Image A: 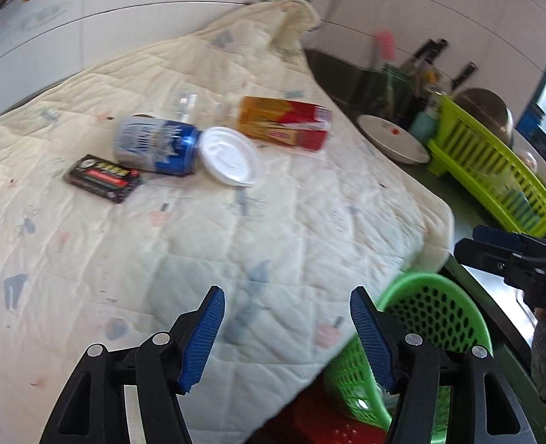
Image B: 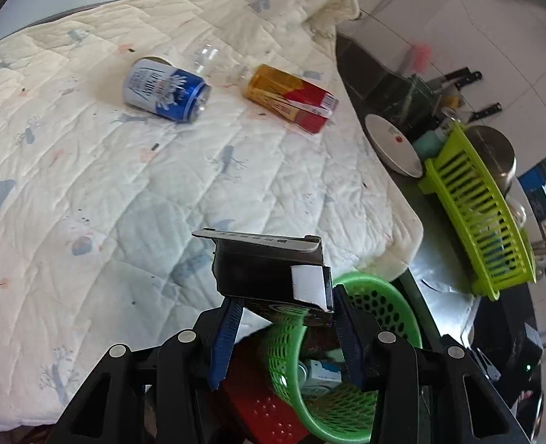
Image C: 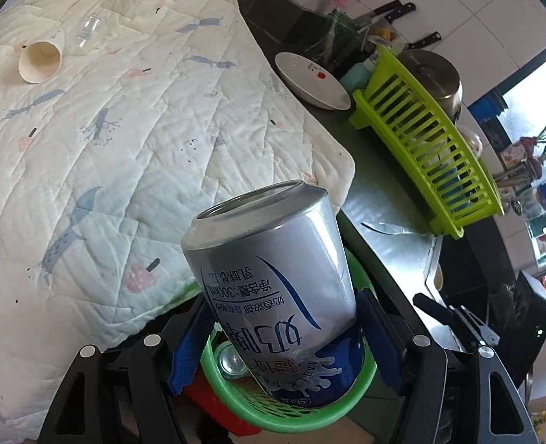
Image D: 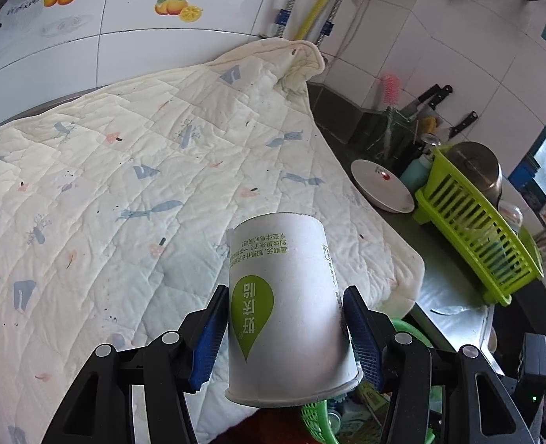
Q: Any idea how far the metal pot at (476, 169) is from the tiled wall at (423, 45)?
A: 19.1 inches
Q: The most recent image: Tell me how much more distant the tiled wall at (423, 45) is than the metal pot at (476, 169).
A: 5.0 inches
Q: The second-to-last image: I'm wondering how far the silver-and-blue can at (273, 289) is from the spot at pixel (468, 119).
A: 31.2 inches
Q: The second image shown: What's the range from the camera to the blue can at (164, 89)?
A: 9.4 inches
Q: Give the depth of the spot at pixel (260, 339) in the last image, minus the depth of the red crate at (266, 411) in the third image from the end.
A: -12.7 inches
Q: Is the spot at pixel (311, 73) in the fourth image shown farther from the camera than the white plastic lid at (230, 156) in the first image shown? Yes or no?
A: Yes
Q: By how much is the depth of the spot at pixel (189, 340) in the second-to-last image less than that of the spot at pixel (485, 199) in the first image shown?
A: 11.7 inches
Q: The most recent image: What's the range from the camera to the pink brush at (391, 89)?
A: 21.8 inches
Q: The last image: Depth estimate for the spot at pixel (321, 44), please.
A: 21.3 inches
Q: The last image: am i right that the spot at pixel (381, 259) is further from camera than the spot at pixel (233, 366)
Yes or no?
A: Yes
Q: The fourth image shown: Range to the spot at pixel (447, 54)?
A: 19.7 inches
